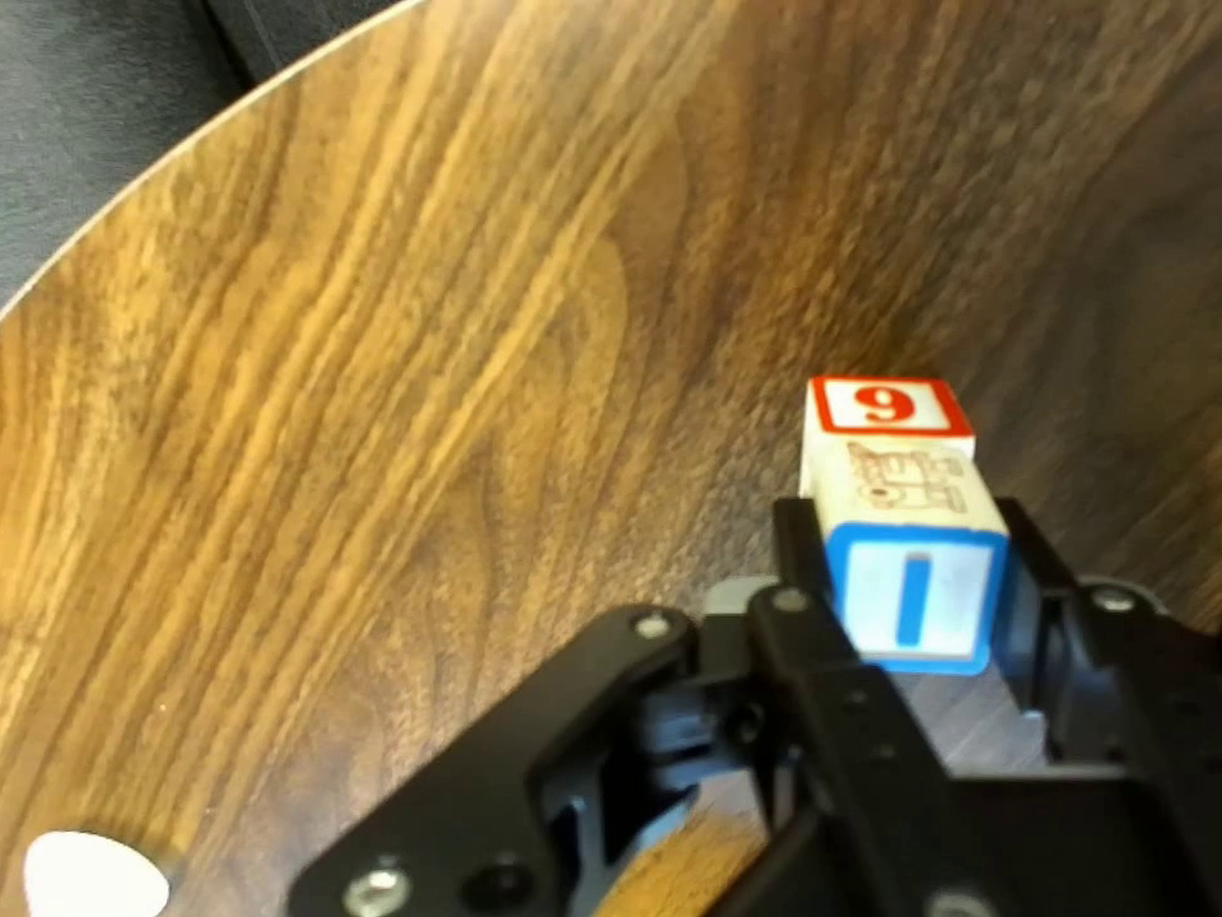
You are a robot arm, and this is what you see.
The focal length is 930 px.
Looking at the block at (912, 524), how wide is it in cm? -> 2.9 cm
What's the depth of the block at (912, 524) in this frame in cm? -> 14.6 cm
